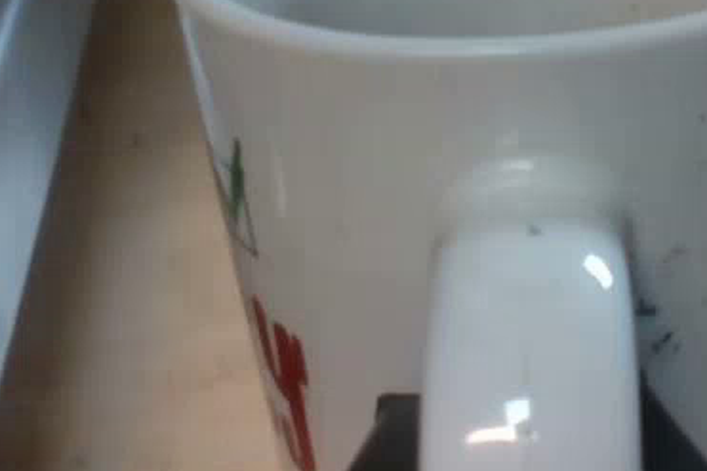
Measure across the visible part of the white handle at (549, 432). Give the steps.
Physical size ≈ 1.7 cm
Edges: (420, 432), (639, 432)
Size in the image = 639 − 420 = 219 px
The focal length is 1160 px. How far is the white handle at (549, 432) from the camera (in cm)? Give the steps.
Distance = focal length × physical size ÷ size in the image = 1160 × 1.7 ÷ 219 = 9.0 cm
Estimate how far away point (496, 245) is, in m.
0.101
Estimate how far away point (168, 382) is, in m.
0.215
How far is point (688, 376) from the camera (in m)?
0.134
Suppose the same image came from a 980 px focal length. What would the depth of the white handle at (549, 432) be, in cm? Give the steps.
Distance = focal length × physical size ÷ size in the image = 980 × 1.7 ÷ 219 = 7.6 cm
